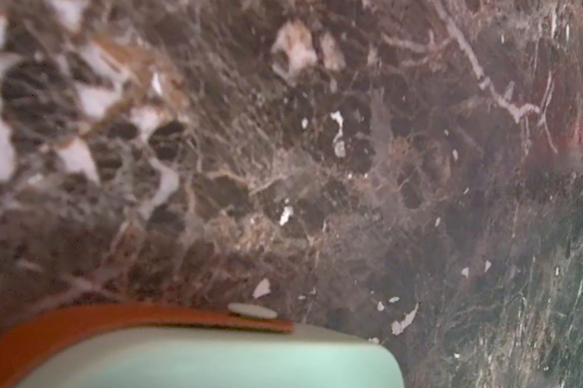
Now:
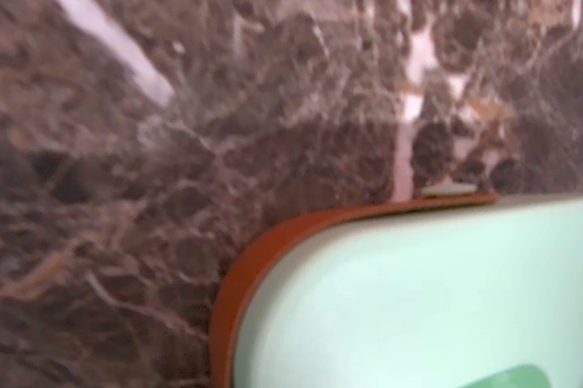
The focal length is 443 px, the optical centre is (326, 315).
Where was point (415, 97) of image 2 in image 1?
out of view
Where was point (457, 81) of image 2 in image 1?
[67, 5]
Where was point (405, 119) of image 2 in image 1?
out of view
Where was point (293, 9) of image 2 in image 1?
out of view
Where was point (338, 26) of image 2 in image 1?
out of view
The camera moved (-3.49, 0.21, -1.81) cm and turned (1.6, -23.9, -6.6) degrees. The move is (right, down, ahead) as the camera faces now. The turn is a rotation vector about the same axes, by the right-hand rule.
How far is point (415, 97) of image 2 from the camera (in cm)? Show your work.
Same point in image 1: out of view, so can't triangulate
Estimated depth ≈ 10.1 cm
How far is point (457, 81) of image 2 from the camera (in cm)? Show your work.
Same point in image 1: (67, 5)
Lens distortion: small, but non-square pixels can throw off triangulation
Estimated depth ≈ 10.4 cm
